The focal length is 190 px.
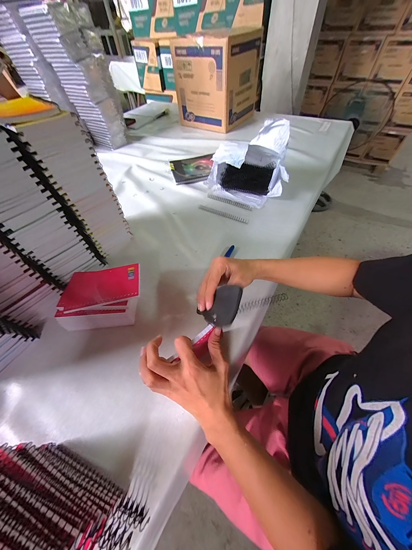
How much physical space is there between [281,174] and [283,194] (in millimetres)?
73

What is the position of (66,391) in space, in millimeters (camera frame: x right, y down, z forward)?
(-229, 192, 319)

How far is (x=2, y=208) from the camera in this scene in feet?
0.94

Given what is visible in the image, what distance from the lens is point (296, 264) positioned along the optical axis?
0.35 metres

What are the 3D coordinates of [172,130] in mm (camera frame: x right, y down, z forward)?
(-170, -722, 972)

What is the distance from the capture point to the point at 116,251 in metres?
0.50

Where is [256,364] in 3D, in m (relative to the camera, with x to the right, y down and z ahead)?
(0.131, 0.235, 0.508)

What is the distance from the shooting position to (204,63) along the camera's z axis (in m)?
0.73

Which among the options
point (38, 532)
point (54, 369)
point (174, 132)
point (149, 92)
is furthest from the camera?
point (149, 92)

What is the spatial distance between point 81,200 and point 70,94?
2.249 feet

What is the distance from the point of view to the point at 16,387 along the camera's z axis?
1.064 feet

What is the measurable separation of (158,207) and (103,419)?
530 mm

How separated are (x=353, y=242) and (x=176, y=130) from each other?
4.724 feet

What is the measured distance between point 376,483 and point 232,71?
1095 millimetres

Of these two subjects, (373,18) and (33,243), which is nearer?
(33,243)

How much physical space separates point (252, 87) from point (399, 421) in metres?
1.25

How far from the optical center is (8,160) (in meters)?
0.27

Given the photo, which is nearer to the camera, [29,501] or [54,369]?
[29,501]

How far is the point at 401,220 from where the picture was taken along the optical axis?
159.6 cm

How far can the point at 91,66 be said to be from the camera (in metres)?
0.67

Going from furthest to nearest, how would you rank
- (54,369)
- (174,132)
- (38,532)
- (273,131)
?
(174,132)
(273,131)
(54,369)
(38,532)

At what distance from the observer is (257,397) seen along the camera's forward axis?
25.97 inches

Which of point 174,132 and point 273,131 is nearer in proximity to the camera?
point 273,131
